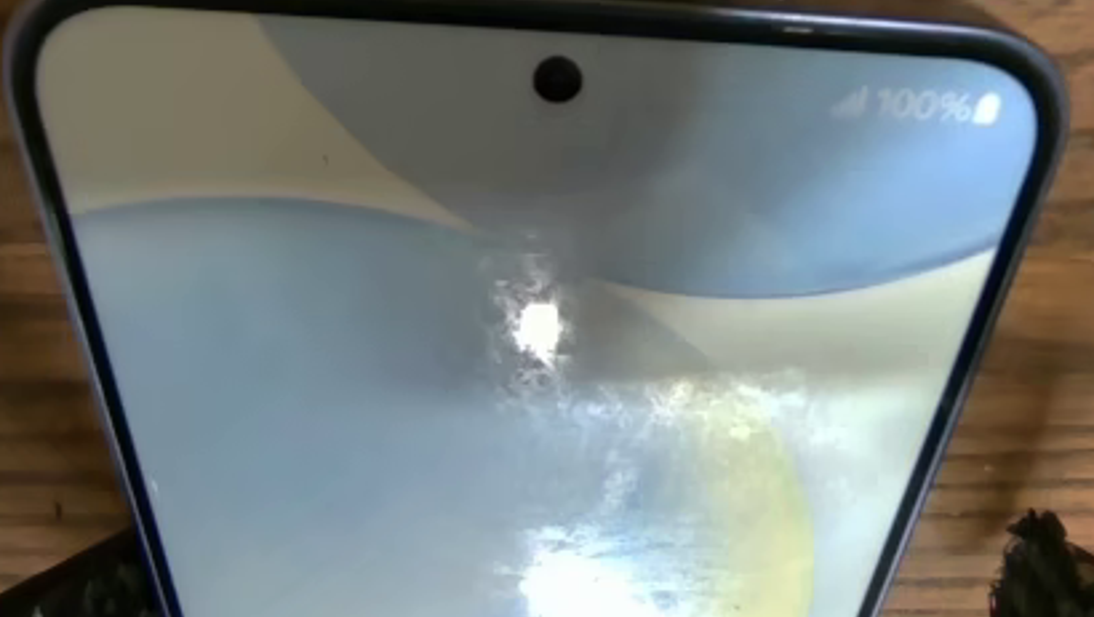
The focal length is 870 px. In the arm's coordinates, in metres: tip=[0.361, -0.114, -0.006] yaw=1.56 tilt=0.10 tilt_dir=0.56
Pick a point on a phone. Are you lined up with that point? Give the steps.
Phone: pixel (537, 265)
Going straight down, the gripper lands at: (594, 576)
Offset right in the picture: about -0.005 m
Offset up in the picture: about 0.041 m
Picture right, in the arm's axes = (cos(yaw), sin(yaw)) = (cos(1.56), sin(1.56)) = (0.011, 1.000)
Picture up, in the arm's axes = (-sin(yaw), cos(yaw)) = (-1.000, 0.011)
Move = offset right * picture right + offset up * picture up = -0.005 * (0.011, 1.000) + 0.041 * (-1.000, 0.011) = (-0.041, -0.005) m
Target = tip + move = (0.361, -0.114) + (-0.041, -0.005) = (0.320, -0.119) m
Length of the move = sqrt((-0.041)^2 + (-0.005)^2) = 0.041 m
Lined up (within 0.02 m)? 0.041 >= 0.02, so no
